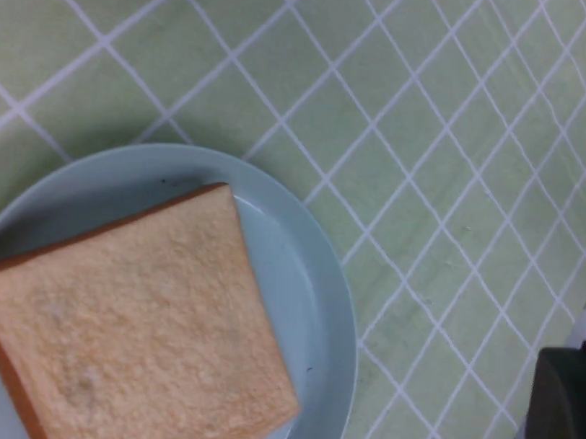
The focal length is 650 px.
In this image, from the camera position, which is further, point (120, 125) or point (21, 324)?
point (120, 125)

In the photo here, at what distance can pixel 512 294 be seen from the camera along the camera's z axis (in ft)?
1.427

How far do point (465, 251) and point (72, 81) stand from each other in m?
0.253

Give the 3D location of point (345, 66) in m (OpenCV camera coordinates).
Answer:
(0.030, -0.086, 0.369)

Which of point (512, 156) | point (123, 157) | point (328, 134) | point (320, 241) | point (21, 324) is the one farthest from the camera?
point (512, 156)

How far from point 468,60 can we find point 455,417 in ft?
0.754

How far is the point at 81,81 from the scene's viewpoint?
0.941 feet

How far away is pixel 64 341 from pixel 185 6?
168 millimetres

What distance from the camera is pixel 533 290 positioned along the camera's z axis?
17.65 inches

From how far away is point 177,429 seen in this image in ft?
0.884

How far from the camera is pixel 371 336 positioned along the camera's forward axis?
364 millimetres

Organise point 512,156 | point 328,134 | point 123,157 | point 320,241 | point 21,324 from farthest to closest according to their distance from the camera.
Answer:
point 512,156 → point 328,134 → point 320,241 → point 123,157 → point 21,324

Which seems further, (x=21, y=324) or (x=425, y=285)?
(x=425, y=285)

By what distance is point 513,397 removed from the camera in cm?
42.6

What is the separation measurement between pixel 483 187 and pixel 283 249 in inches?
6.58

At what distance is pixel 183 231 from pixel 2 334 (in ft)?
0.266

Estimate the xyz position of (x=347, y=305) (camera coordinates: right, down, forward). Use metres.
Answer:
(0.028, 0.044, 0.332)

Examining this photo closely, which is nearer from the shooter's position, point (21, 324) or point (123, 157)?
point (21, 324)

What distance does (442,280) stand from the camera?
399 millimetres

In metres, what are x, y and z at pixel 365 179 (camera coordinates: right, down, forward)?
(0.041, -0.023, 0.370)

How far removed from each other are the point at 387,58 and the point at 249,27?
3.71 inches

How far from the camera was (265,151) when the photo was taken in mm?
335

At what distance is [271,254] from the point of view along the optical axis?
328 mm
